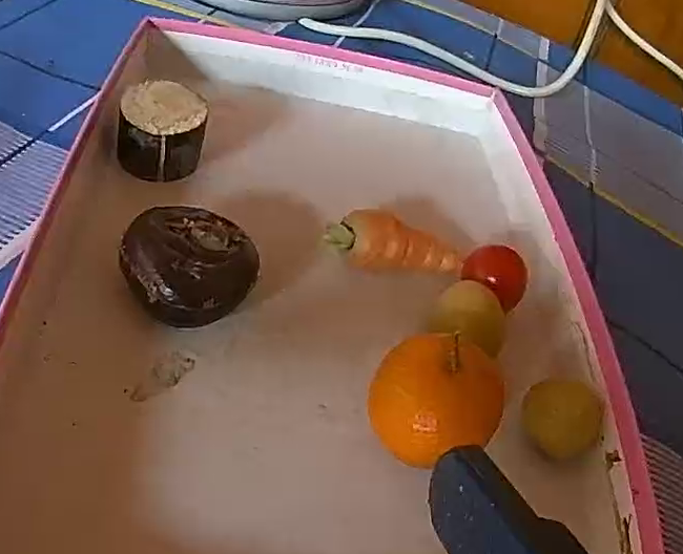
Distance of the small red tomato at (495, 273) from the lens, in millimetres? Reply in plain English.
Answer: The z-distance from the camera to the small red tomato at (495, 273) is 232 millimetres.
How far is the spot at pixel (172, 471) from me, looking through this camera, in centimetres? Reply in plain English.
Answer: The spot at pixel (172, 471) sits 16.4 centimetres from the camera.
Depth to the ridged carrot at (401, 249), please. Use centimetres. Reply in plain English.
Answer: In camera coordinates, the ridged carrot at (401, 249) has a depth of 23.7 centimetres.
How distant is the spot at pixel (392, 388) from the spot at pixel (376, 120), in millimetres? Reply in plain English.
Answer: Measured in 3D, the distance from the spot at pixel (376, 120) to the spot at pixel (392, 388) is 183 millimetres.
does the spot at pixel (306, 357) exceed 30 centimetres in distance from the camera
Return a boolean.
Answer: false
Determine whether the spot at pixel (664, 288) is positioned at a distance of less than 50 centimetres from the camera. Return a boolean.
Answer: true
